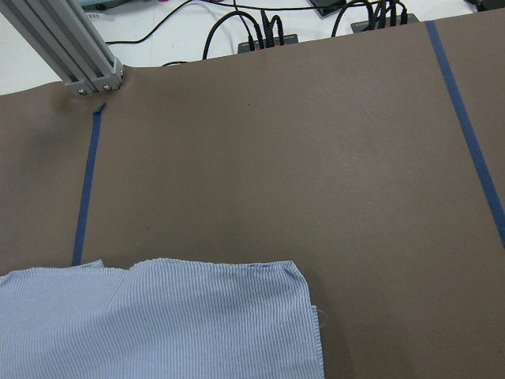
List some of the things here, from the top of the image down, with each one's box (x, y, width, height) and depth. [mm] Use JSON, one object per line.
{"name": "black power cable", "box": [260, 10, 24, 38], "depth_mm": 514}
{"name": "black power strip", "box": [350, 13, 70, 20], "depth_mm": 555}
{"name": "blue tape strip", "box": [426, 21, 79, 226], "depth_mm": 336}
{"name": "black power strip", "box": [238, 34, 60, 20], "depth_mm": 554}
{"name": "light blue striped cloth", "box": [0, 259, 324, 120], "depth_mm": 329}

